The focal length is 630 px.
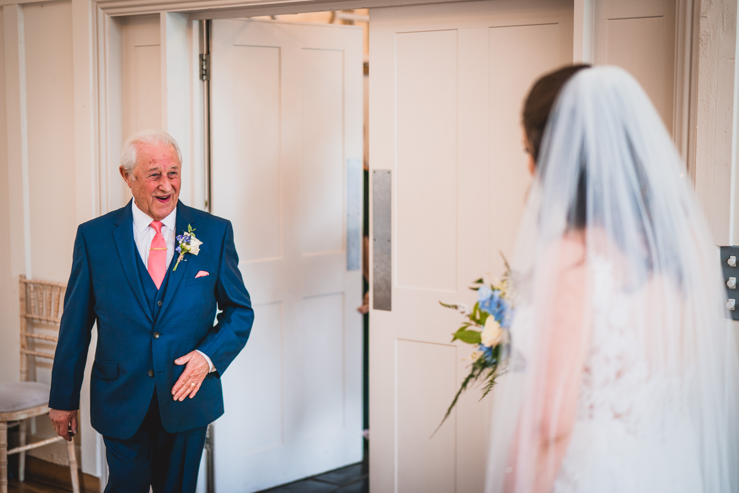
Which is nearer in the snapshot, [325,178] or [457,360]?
[457,360]

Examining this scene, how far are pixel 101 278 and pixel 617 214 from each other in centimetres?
176

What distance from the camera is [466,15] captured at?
8.56ft

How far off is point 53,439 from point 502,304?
8.68ft

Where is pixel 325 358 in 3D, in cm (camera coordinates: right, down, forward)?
(-26, 65, 367)

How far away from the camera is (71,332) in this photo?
2.29 meters

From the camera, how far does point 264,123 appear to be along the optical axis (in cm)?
334

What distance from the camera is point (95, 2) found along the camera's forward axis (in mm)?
3082

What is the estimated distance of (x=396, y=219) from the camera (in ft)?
9.27

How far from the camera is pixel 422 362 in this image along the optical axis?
282 centimetres

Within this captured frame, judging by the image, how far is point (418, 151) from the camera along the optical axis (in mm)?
2750

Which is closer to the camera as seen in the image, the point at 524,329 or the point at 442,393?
the point at 524,329

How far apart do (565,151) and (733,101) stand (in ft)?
3.19

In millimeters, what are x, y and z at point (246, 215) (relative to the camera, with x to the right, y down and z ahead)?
(-639, -163, 3303)

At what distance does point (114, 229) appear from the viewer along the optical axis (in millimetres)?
2307

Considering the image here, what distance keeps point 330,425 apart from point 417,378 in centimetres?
109

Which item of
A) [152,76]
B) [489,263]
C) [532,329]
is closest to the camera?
[532,329]

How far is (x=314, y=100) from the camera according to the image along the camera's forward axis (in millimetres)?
3502

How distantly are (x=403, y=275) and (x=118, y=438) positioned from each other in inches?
51.9

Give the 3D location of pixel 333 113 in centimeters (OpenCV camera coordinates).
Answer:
(-20, -75, 357)

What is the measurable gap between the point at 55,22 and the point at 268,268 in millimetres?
1651

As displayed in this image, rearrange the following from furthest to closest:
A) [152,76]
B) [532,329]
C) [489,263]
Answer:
[152,76] > [489,263] > [532,329]
